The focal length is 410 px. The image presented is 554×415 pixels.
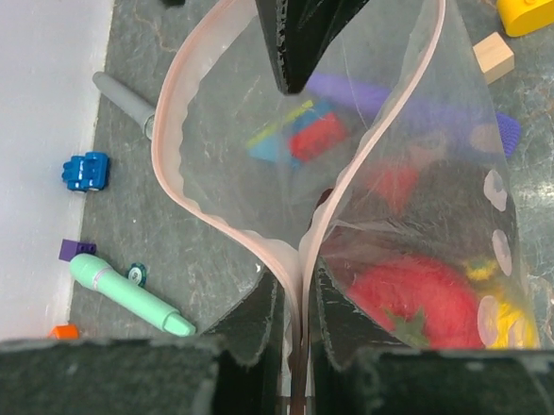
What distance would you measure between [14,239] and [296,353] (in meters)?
0.66

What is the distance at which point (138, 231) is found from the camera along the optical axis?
611 mm

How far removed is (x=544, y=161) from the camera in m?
0.35

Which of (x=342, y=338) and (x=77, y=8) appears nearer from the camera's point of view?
(x=342, y=338)

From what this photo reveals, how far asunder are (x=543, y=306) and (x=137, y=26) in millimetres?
704

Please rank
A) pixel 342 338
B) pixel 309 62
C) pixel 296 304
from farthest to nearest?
1. pixel 309 62
2. pixel 296 304
3. pixel 342 338

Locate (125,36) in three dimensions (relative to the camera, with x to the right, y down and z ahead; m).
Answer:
(-0.255, -0.291, 0.711)

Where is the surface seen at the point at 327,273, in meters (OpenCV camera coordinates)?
(0.015, 0.020, 0.120)

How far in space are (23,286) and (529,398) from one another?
2.399ft

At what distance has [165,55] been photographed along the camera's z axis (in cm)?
64.8

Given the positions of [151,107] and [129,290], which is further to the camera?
[151,107]

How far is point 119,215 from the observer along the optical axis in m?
0.64

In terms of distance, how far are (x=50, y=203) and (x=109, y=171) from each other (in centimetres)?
10.7

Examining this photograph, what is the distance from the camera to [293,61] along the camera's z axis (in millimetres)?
162

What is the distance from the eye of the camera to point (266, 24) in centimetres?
14.8

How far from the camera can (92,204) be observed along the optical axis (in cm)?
67.6

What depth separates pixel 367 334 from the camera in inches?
3.03

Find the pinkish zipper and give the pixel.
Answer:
[162,126]
